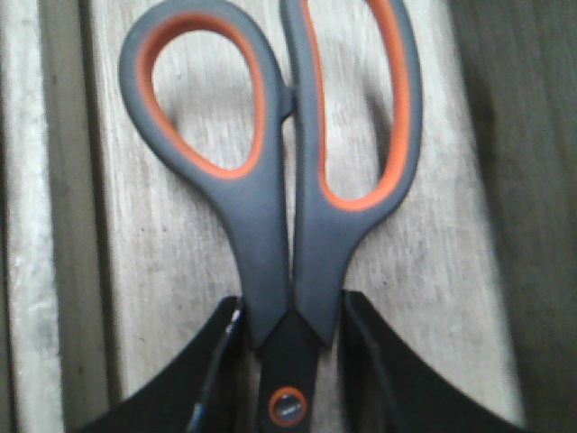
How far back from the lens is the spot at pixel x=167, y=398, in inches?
Approximately 2.8 inches
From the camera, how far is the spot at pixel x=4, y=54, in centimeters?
Approximately 10.3 centimeters
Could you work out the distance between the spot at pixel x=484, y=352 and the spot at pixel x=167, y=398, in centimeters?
Approximately 11.2 centimeters
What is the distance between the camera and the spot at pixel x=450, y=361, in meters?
Approximately 0.143 meters
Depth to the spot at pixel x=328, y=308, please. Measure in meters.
Approximately 0.111 meters
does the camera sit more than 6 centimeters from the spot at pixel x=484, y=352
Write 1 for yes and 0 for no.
1
